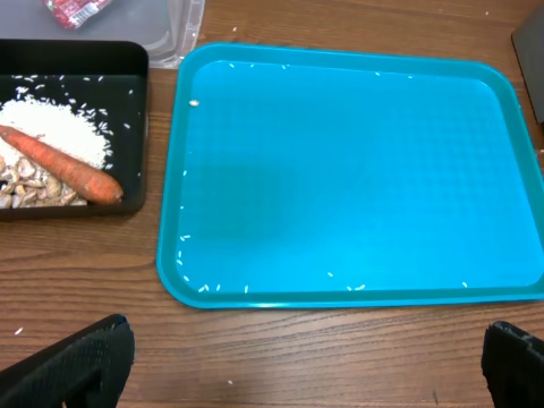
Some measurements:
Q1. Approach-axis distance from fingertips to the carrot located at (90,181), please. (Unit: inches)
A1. 9.1 inches

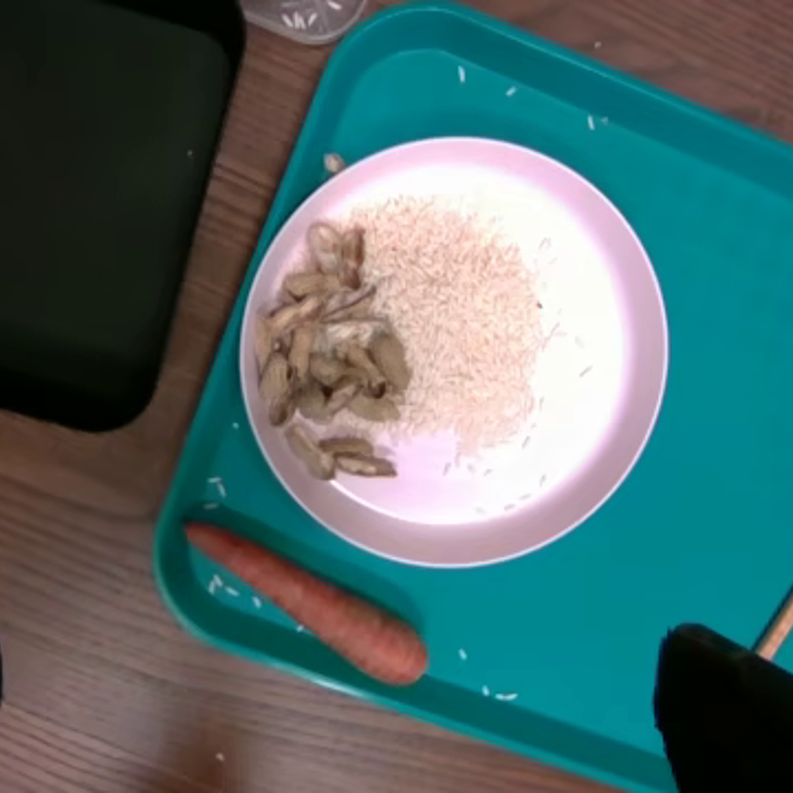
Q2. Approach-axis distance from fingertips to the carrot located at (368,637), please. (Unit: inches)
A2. 6.7 inches

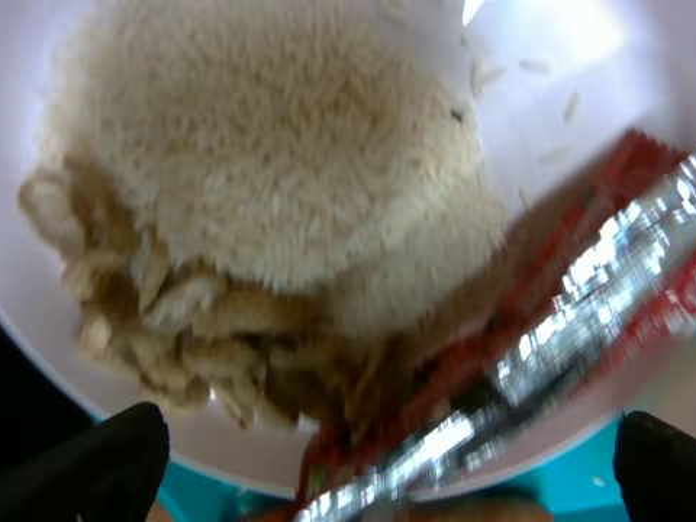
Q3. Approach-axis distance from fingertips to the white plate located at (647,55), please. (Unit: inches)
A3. 1.6 inches

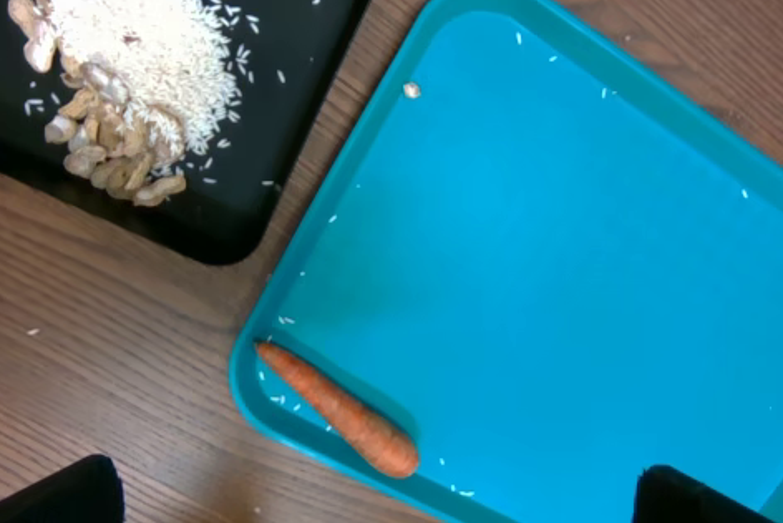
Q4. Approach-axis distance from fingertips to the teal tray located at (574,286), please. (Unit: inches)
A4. 9.6 inches

